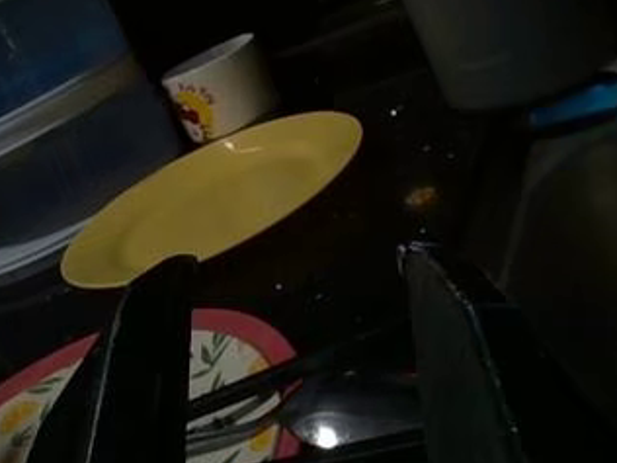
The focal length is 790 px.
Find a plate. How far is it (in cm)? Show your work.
Position in the image: (246, 180)
Edges: (62, 274), (359, 126)
Size in pixels = √((359 − 62)² + (274 − 126)²) = 332 px
Actual size ≈ 21.2 cm
Distance = focal length × actual size / size in pixels = 790 × 21.2 / 332 = 50.4 cm
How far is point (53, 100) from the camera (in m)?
0.574
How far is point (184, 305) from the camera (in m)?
0.096
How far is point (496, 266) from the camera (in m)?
0.370
